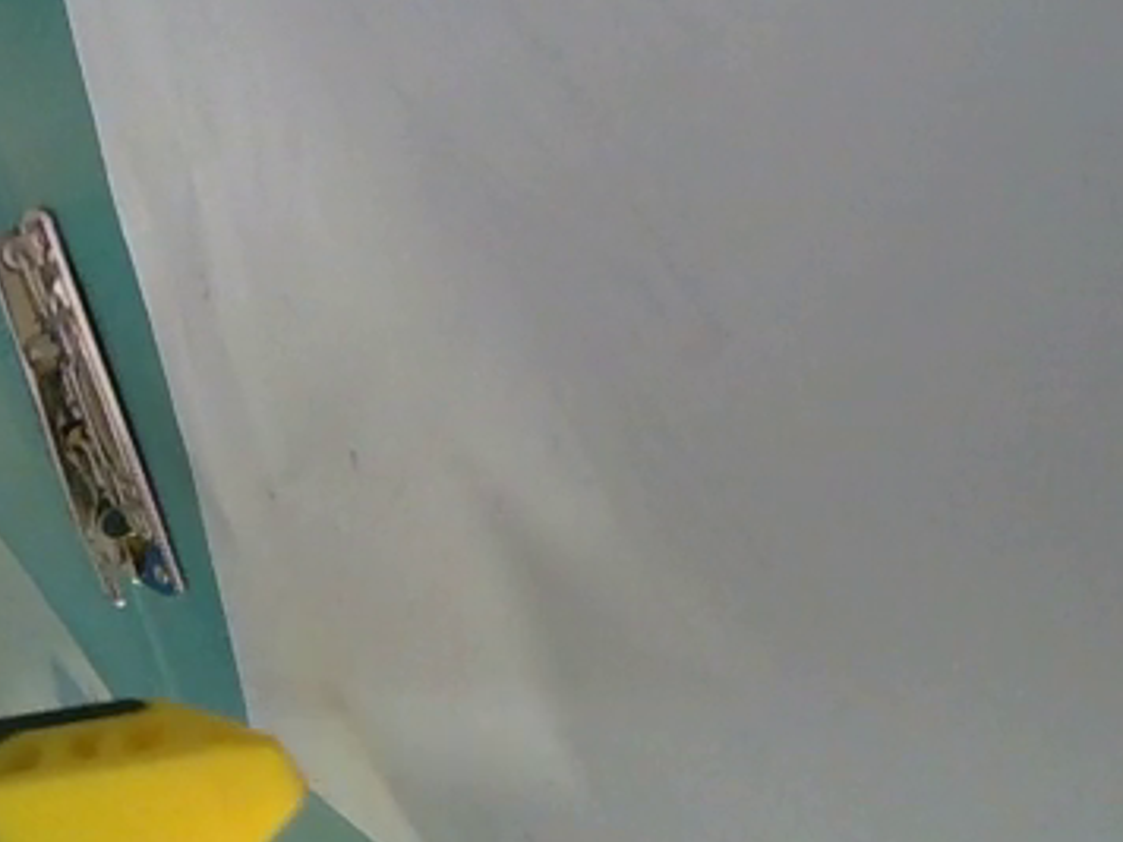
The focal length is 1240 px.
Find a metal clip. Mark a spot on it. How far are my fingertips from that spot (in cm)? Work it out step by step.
Where the fingertips would meet: at (585, 768), depth ≈ 9.4 cm
Metal clip: at (83, 405), depth ≈ 30.5 cm
Forward = object depth − fingertip depth = 30.5 − 9.4 = 21.1 cm
Right of the fingertips ≈ -12.1 cm
Down from the fingertips ≈ -1.4 cm
Distance = √(forward² + right² + down²) = √(21.1² + (-12.1)² + (-1.4)²) = 24.4 cm
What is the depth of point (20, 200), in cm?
30.7
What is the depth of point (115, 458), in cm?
30.4
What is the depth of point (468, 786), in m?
0.229
